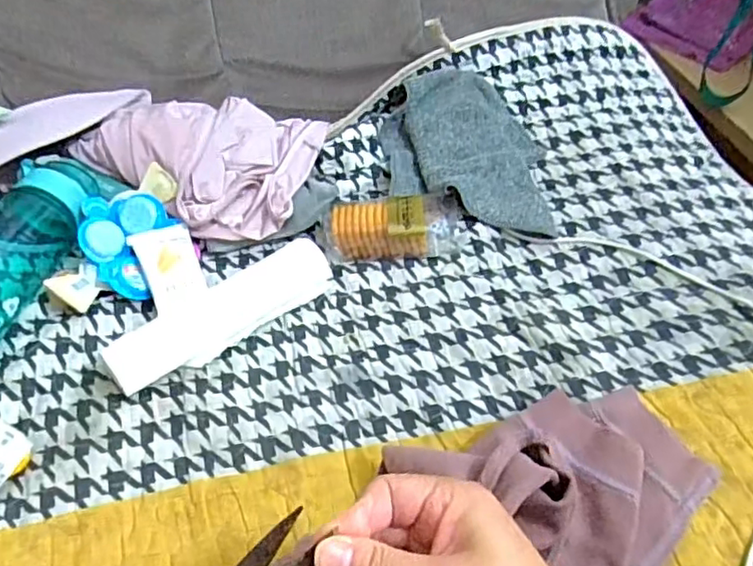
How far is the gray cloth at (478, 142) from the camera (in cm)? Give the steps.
Edges: (382, 151), (542, 151)
True span: about 16.0 cm
Apparent span = 542 - 382 = 160 px
Focal length: about 620 px
Distance = focal length * true span / apparent span = 620 * 16.0 / 160 = 62.0 cm
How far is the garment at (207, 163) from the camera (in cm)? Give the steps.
Edges: (69, 146), (293, 211)
True span: about 22.7 cm
Apparent span = sqrt((293 - 69)^2 + (211 - 146)^2) = 233 px
Distance = focal length * true span / apparent span = 620 * 22.7 / 233 = 60.4 cm
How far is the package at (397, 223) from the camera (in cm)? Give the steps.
Edges: (318, 232), (459, 223)
True span: about 13.0 cm
Apparent span = sqrt((459 - 318)^2 + (232 - 223)^2) = 141 px
Distance = focal length * true span / apparent span = 620 * 13.0 / 141 = 57.2 cm
